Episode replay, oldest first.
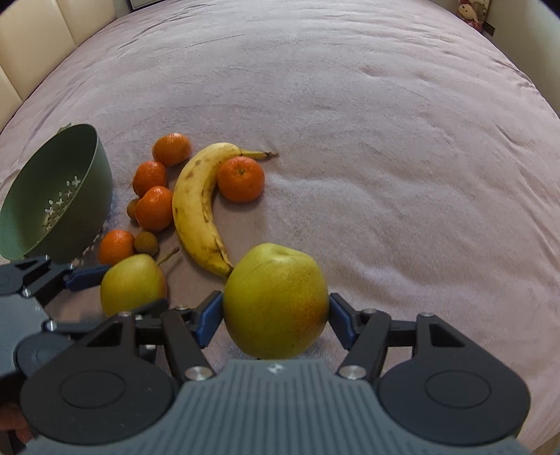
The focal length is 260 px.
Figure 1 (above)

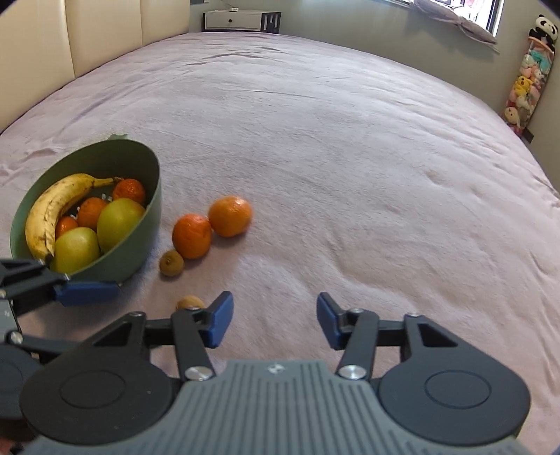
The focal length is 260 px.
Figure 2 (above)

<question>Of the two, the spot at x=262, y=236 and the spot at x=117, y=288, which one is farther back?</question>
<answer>the spot at x=262, y=236</answer>
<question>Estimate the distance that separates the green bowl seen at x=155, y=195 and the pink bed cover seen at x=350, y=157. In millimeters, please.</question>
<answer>303 mm</answer>
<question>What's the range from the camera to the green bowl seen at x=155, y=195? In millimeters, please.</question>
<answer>212 mm</answer>
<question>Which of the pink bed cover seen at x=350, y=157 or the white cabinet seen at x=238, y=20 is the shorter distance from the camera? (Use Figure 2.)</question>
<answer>the pink bed cover</answer>
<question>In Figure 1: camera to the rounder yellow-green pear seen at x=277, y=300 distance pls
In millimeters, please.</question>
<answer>112 mm</answer>
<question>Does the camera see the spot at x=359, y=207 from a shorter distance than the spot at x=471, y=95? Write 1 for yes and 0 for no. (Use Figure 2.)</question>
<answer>1</answer>
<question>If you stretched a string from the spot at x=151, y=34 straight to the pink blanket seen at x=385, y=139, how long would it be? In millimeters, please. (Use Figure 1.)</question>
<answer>842 mm</answer>
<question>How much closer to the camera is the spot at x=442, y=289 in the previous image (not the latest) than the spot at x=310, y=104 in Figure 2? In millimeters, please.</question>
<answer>318 mm</answer>
